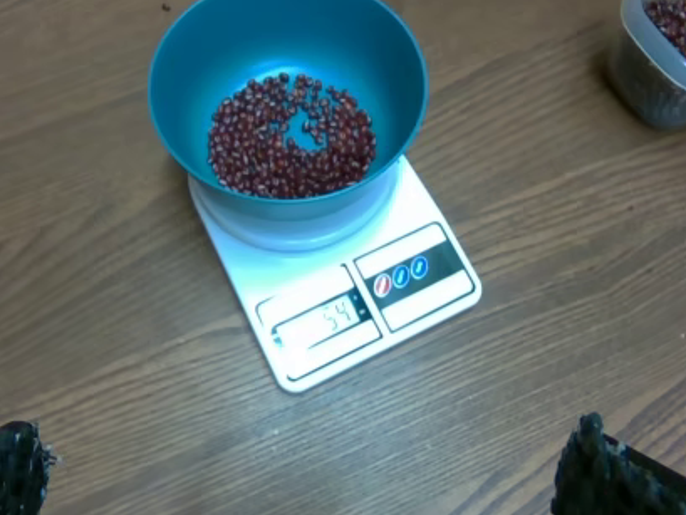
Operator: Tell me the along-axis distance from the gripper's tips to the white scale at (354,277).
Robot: 25.3 cm
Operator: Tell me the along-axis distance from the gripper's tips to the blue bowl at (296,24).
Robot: 34.2 cm
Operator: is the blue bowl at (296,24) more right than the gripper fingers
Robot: nope
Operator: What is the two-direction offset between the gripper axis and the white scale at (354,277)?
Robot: 3.0 cm right; 9.9 cm down
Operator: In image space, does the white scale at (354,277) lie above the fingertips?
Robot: yep
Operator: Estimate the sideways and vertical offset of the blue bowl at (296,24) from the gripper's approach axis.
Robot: 1.0 cm left; 5.4 cm up
